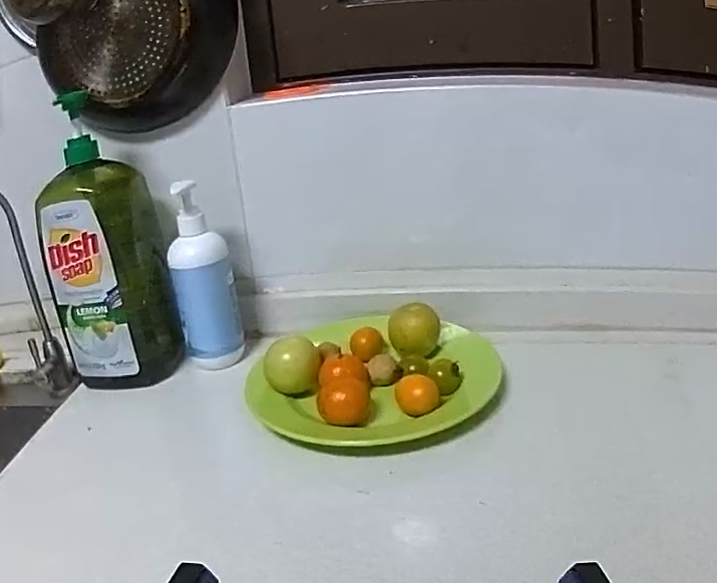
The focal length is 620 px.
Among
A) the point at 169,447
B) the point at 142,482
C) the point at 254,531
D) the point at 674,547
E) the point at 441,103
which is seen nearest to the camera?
the point at 674,547

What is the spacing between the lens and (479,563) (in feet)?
1.093

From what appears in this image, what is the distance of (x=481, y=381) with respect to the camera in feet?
1.634

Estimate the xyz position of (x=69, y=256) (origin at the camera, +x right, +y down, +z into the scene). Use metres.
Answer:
(-0.268, -0.041, 0.534)

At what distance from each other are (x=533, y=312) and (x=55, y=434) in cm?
48.4

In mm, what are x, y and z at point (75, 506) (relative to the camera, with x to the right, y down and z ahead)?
(-219, 155, 417)

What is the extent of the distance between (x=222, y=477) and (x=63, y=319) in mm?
256

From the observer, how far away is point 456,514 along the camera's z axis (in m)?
0.377

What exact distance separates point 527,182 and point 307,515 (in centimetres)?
37.6

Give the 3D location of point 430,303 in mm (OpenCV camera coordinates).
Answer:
(73, 12, 627)

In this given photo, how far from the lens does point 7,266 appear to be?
0.704 m

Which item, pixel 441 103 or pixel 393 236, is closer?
pixel 441 103

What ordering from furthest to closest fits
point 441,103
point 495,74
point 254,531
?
point 495,74 > point 441,103 > point 254,531

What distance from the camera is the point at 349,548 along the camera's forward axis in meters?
0.358

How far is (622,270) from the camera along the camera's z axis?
596 mm

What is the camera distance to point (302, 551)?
359 millimetres

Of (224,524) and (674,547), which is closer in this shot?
(674,547)

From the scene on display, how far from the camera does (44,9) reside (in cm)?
48.5

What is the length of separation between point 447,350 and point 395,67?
0.301 meters

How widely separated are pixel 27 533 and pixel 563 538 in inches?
15.07

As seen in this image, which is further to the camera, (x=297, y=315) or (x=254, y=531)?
(x=297, y=315)

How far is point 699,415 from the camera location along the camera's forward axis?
1.461 ft

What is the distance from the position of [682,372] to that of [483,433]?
0.212 m
